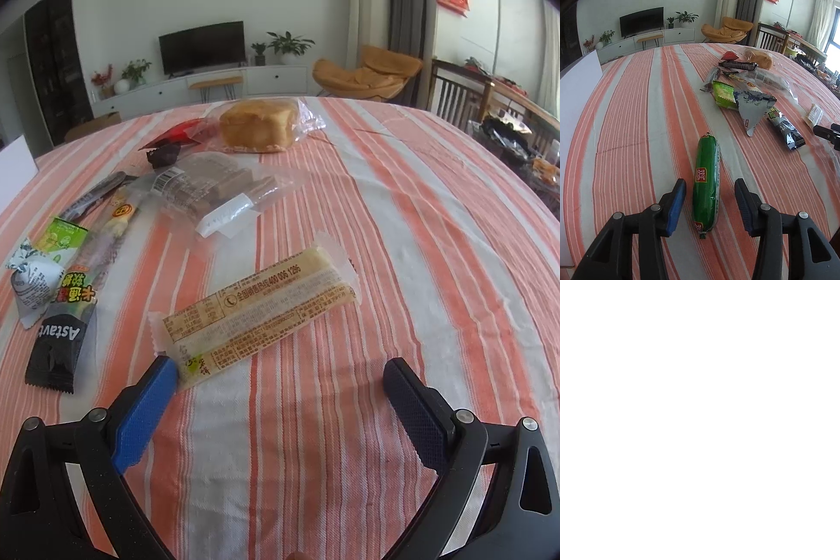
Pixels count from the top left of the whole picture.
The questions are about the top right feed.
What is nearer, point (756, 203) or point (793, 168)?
point (756, 203)

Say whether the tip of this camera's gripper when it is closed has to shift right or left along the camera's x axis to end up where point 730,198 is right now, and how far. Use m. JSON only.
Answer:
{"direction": "right", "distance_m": 0.020}

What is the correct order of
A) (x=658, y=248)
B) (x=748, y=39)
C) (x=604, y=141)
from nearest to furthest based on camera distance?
(x=658, y=248)
(x=604, y=141)
(x=748, y=39)

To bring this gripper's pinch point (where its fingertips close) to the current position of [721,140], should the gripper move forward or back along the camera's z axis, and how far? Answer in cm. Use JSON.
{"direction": "forward", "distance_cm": 3.2}

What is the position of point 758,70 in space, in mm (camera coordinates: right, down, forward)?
(128, -161, 250)

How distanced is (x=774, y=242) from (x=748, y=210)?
3.1 cm

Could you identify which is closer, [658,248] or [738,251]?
[658,248]

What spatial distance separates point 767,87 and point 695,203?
25.3 centimetres

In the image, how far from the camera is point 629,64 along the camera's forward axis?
33.7 centimetres

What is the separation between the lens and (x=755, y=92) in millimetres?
155

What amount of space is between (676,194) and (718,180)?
4.1 cm

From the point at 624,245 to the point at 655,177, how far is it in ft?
0.285

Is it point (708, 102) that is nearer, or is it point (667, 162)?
point (667, 162)

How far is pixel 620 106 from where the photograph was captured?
0.200 m

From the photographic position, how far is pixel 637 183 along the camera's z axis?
125 mm

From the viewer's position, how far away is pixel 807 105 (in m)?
0.229

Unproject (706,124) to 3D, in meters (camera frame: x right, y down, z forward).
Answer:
(0.009, -0.021, 0.175)

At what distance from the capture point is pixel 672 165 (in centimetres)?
13.9

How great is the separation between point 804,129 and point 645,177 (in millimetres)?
253

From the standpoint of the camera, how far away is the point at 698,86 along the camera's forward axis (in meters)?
0.232

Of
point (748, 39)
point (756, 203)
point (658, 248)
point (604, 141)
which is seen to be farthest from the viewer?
point (748, 39)

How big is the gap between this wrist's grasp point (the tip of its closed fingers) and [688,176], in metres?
0.022

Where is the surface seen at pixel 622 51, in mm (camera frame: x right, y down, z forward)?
(-1493, -1686, 1779)

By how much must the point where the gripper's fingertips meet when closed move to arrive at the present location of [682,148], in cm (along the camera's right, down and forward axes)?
(-2.9, -3.2, 2.4)

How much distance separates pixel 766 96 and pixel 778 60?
267 millimetres

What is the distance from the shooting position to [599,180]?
122 millimetres

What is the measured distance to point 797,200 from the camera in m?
0.111
